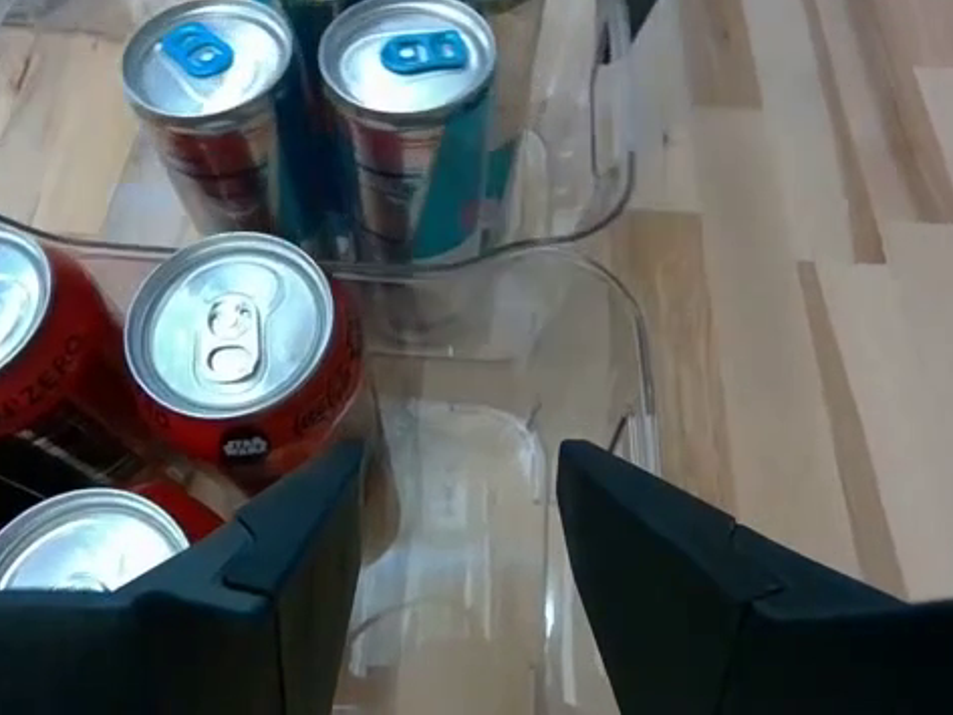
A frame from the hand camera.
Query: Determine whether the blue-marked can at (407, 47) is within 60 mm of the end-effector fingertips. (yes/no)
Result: no
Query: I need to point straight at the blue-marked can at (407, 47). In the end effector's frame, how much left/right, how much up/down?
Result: 9 mm to the left / 76 mm up
